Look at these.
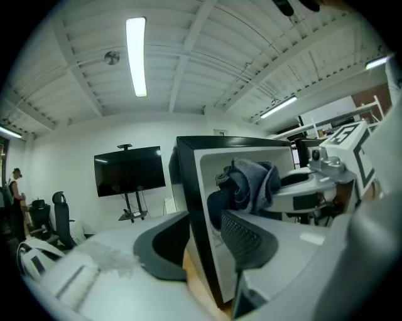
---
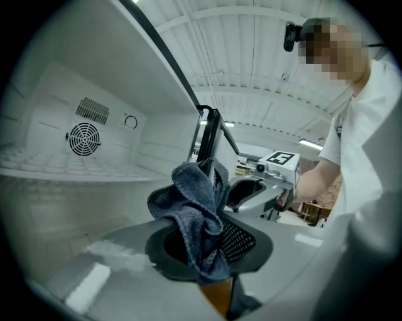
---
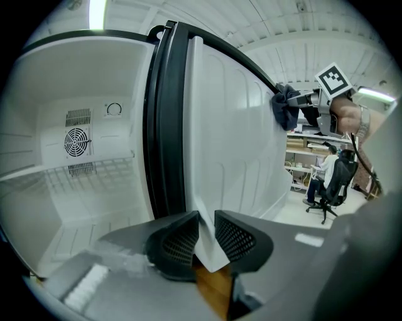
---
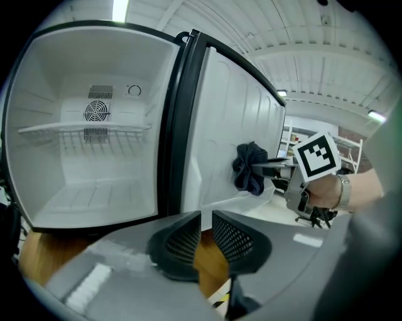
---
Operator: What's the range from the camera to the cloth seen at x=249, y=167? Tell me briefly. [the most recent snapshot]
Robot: It's roughly 0.7 ft from the lens.
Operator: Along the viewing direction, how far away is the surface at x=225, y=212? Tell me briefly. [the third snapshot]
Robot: The surface at x=225, y=212 sits about 0.3 ft away.
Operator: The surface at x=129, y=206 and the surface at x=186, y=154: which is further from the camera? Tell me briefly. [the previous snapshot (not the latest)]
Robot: The surface at x=129, y=206.
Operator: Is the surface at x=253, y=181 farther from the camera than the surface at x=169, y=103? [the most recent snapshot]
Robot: Yes
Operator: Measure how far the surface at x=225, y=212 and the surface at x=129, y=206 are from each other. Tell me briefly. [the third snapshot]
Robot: Estimated: 1.2 ft.
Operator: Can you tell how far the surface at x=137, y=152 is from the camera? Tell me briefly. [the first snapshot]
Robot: Somewhere near 4.6 ft.
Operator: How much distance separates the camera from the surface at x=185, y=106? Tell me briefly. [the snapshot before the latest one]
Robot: Roughly 0.3 ft from the viewpoint.
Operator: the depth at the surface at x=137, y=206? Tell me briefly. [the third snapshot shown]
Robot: Somewhere near 0.9 ft.
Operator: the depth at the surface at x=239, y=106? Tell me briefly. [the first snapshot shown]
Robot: Approximately 8.2 ft.
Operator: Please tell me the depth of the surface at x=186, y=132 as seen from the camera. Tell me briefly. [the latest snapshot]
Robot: The camera is 0.5 ft from the surface at x=186, y=132.
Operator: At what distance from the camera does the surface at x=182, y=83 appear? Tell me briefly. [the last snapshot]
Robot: Close to 0.4 ft.
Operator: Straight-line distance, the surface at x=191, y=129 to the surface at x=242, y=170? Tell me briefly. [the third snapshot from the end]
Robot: About 9.0 ft apart.
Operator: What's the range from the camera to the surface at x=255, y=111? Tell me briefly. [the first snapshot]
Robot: 9.2 ft.
